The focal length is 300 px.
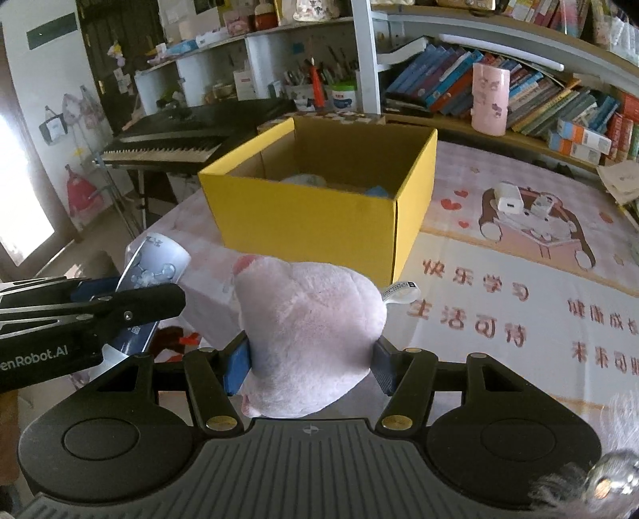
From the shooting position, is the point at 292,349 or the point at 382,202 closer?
the point at 292,349

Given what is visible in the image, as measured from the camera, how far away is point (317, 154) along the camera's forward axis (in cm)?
48.1

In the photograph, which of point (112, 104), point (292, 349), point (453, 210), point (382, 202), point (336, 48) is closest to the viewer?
point (292, 349)

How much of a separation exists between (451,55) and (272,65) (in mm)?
612

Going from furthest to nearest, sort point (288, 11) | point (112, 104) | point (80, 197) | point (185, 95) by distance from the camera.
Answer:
point (80, 197), point (112, 104), point (185, 95), point (288, 11)

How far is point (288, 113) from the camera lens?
74.9 centimetres

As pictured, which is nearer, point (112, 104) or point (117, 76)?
point (117, 76)

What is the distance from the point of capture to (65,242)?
1.928 meters

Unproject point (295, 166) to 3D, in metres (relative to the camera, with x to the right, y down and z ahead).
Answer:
(-0.024, -0.174, 0.505)

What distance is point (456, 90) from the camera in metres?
0.581

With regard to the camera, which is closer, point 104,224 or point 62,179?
point 62,179

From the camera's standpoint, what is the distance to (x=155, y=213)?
4.376ft

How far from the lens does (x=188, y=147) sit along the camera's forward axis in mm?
766

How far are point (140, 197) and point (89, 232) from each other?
4.299ft

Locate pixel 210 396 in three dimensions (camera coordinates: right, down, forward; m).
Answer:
(-0.024, 0.032, 0.065)

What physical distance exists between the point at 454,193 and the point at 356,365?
427mm

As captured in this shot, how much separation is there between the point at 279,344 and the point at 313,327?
15mm

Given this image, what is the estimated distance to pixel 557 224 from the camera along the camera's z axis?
0.357 metres

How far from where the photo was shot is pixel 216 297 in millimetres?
344

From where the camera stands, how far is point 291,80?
2.864 ft

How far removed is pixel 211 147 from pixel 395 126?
52.7 centimetres

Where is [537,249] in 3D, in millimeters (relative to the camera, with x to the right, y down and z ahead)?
(319, -23, 328)

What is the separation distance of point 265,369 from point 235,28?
105.0cm
